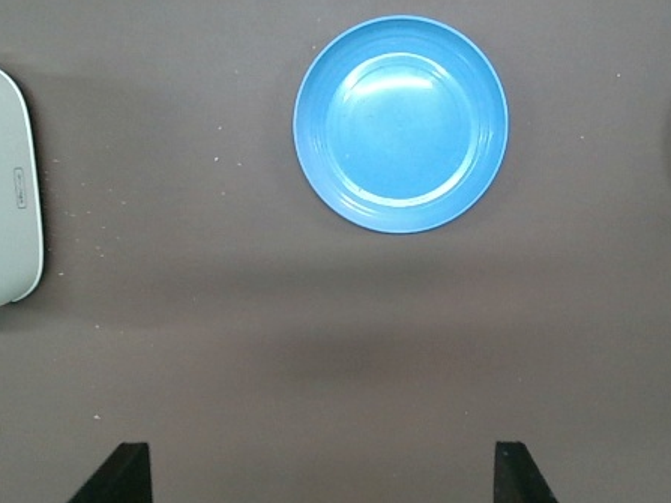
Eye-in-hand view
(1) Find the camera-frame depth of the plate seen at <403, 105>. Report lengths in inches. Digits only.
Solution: 22
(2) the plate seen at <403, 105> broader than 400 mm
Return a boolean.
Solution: False
